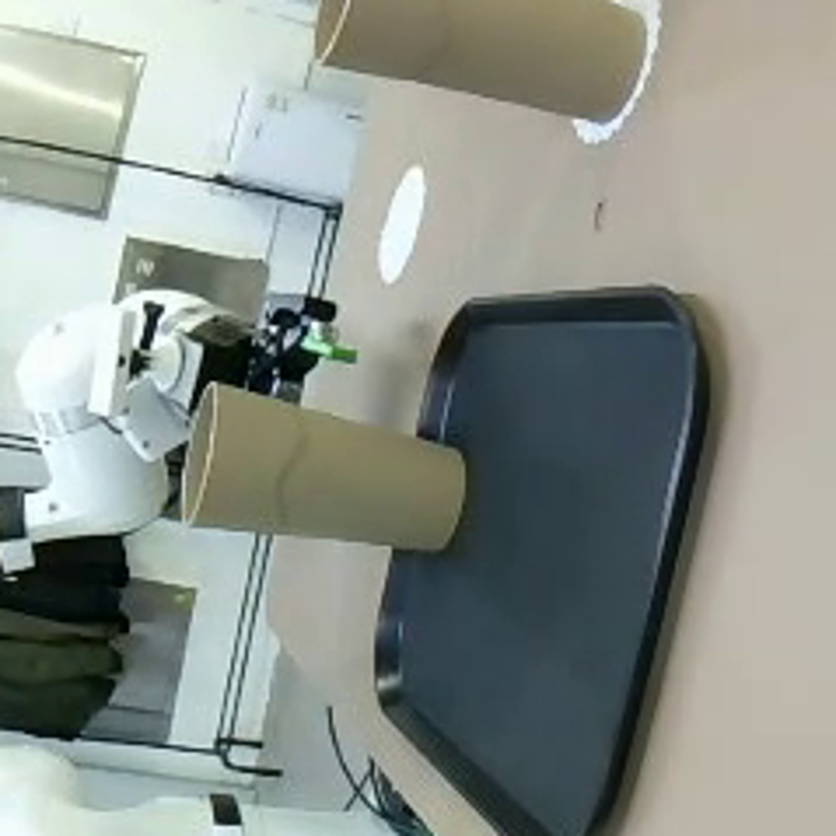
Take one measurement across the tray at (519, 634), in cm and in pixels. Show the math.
True size ≈ 26.6 cm
Edge pixels: (480, 811), (590, 291)
Size in pixels = √((590 - 480)² + (811 - 291)²) = 532 px
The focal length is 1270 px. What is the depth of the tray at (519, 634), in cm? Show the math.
Distance = focal length · true size / size in pixels = 1270 · 26.6 / 532 = 63.5 cm
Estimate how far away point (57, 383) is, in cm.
94.8
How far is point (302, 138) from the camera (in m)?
4.163
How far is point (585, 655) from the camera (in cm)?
57.5
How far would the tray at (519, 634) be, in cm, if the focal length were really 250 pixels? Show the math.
Distance = focal length · true size / size in pixels = 250 · 26.6 / 532 = 12.5 cm
